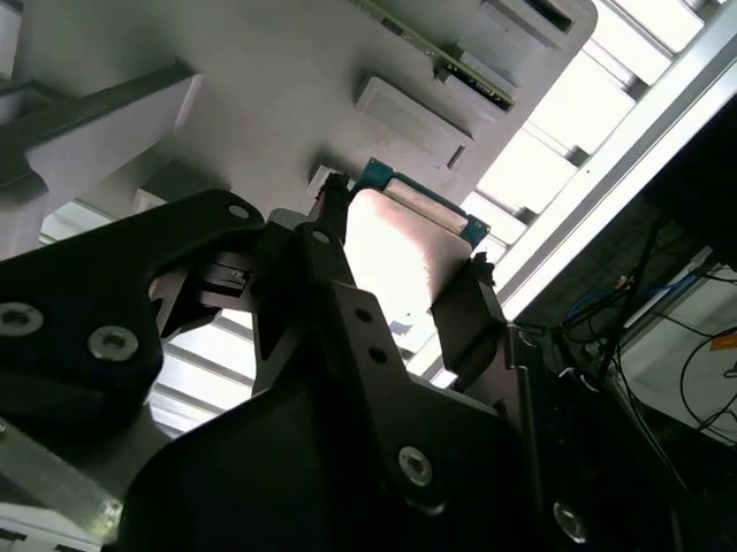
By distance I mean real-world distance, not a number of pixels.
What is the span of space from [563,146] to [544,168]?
14 mm

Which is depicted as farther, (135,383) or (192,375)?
(192,375)

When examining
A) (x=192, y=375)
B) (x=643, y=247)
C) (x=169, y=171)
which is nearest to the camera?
(x=169, y=171)

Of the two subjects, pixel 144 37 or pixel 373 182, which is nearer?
pixel 373 182

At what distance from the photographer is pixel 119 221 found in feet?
0.284

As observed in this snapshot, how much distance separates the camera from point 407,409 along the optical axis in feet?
0.234

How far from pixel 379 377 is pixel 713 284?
1.320 metres

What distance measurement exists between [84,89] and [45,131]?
0.399ft

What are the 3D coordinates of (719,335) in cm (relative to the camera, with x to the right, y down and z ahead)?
(92.2, 16.1, 118.0)

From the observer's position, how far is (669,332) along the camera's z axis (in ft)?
3.875

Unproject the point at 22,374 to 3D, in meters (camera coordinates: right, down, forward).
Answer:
(-0.042, 0.012, 0.055)

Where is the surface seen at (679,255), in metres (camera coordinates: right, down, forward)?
(0.820, -0.047, 1.183)

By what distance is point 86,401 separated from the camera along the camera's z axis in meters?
0.058

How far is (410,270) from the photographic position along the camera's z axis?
14.8 cm

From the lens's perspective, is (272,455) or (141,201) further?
(141,201)

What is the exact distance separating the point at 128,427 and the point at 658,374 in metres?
1.493

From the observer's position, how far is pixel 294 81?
0.696 feet

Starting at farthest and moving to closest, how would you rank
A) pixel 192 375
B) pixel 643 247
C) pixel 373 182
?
1. pixel 643 247
2. pixel 192 375
3. pixel 373 182

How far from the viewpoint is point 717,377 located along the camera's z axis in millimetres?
1264

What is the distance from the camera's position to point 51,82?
214 mm

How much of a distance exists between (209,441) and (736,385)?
64.79 inches

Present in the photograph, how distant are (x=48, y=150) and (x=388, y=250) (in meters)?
0.096

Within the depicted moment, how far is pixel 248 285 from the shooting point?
0.104 m
